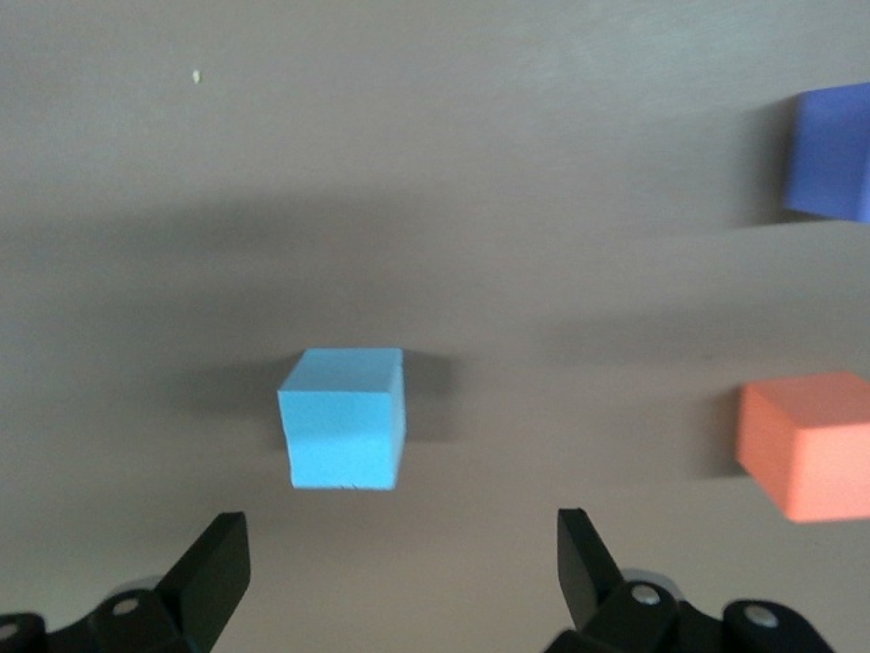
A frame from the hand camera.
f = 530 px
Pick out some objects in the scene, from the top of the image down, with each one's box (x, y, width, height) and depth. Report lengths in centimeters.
1. light blue cube: [784, 83, 86, 140], 25.1 cm
2. light blue cube: [279, 348, 126, 142], 26.4 cm
3. orange cube: [737, 371, 133, 151], 27.5 cm

